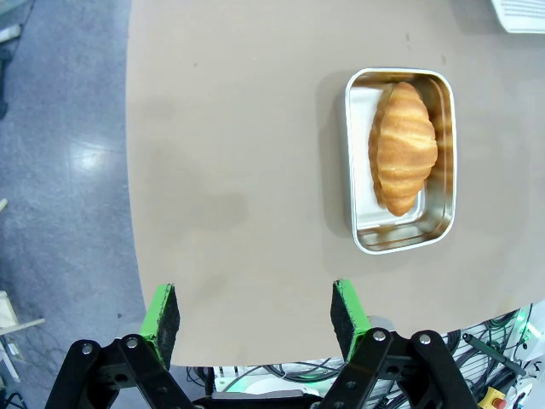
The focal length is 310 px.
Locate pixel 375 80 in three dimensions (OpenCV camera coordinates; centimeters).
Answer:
(11.2, -13.8, 30.2)

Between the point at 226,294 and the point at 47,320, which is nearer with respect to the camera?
the point at 226,294

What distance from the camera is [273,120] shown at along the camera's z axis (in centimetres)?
31.4

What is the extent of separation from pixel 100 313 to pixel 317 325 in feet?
4.156

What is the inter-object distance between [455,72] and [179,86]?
13.19 inches

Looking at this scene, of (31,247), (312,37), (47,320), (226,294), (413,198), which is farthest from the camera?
(47,320)

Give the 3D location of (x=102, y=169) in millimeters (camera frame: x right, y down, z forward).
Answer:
(-672, -153, 1091)

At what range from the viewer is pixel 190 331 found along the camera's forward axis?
1.200 ft

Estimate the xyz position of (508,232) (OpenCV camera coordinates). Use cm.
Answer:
(37.9, 3.8, 39.4)

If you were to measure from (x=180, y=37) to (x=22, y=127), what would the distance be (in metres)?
1.230

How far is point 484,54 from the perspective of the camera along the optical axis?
31.8 cm

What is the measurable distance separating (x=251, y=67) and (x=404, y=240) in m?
0.256

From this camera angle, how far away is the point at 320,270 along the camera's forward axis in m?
0.364

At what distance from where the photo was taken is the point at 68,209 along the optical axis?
1108 millimetres

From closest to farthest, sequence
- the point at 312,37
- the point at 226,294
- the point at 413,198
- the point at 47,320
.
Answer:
the point at 312,37
the point at 413,198
the point at 226,294
the point at 47,320

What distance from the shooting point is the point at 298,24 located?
0.290 meters

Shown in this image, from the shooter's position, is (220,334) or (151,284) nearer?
(151,284)

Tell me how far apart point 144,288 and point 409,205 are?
0.325m

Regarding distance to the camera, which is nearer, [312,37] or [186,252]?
[312,37]

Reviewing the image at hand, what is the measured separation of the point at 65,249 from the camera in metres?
1.147

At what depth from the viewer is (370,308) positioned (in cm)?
38.8

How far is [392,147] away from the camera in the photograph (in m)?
0.298

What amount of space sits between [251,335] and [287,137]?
0.816 feet
